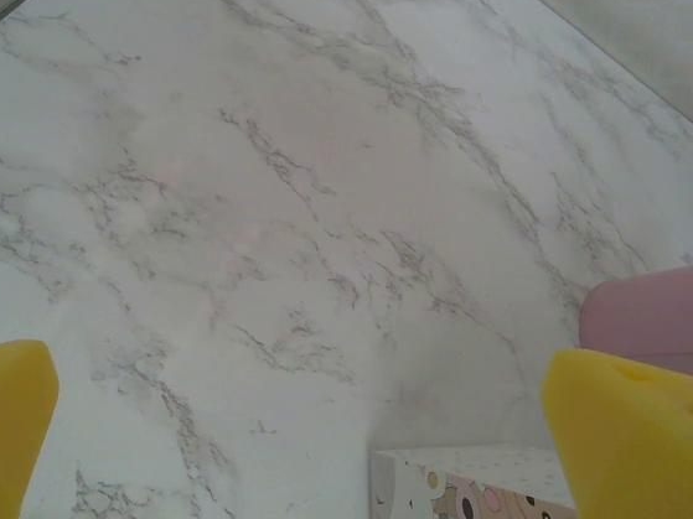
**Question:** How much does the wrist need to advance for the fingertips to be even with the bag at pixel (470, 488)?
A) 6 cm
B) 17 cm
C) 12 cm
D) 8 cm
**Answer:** A

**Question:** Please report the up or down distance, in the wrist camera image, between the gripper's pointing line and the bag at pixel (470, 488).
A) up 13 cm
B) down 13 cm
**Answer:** B

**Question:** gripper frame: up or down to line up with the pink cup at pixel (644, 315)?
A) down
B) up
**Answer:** A

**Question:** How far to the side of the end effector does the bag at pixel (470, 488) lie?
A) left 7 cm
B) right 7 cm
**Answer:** B

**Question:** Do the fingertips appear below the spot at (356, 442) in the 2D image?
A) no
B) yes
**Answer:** A

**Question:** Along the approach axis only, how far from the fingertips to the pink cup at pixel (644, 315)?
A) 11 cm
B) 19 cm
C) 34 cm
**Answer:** B

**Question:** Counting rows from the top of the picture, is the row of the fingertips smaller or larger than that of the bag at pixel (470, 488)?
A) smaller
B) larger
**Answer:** A

